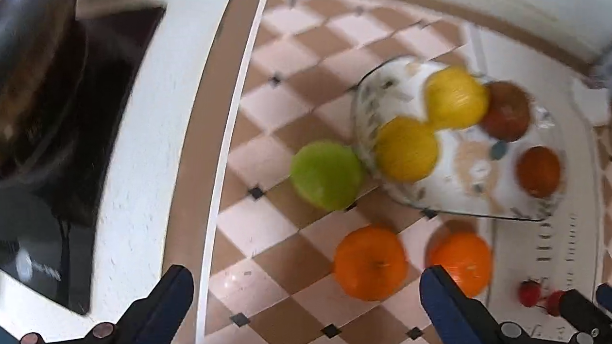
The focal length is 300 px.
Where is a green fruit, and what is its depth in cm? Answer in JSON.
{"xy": [327, 175], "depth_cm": 22.9}
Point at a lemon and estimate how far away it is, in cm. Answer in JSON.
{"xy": [405, 142], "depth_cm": 22.7}
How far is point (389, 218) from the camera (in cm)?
27.2
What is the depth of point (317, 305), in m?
0.253
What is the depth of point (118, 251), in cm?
25.7
